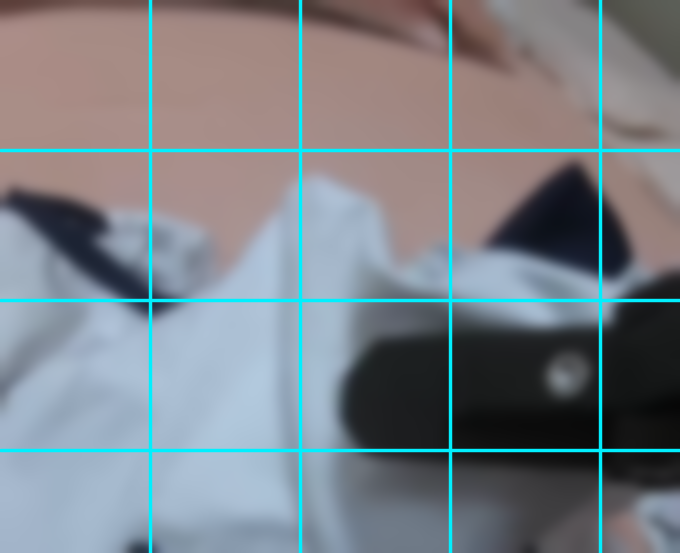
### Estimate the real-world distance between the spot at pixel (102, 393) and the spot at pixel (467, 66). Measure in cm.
68.0 cm.

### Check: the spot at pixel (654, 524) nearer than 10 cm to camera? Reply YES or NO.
NO.

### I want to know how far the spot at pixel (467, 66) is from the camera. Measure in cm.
70.0 cm.

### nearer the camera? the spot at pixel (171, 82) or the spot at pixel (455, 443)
The spot at pixel (455, 443).

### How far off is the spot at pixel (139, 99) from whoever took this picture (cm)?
44.0 cm.

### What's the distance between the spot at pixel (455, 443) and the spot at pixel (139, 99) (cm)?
45.9 cm.

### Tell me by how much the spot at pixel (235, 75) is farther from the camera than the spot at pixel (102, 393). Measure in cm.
32.1 cm.

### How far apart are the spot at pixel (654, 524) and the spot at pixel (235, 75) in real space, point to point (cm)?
52.5 cm.

